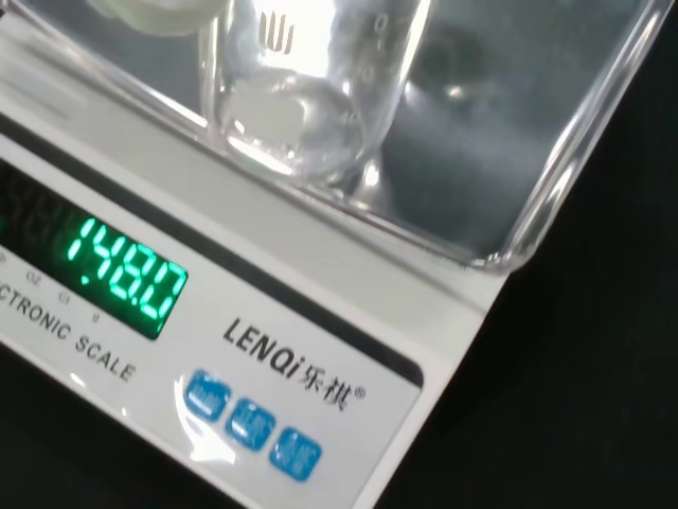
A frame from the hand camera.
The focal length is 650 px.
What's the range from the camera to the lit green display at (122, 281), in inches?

roughly 8.0 in

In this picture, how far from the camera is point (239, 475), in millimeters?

roughly 198 mm

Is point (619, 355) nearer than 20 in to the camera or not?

yes

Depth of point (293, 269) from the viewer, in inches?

roughly 7.5 in

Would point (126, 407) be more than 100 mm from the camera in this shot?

yes

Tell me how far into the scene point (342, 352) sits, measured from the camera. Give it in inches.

roughly 7.4 in

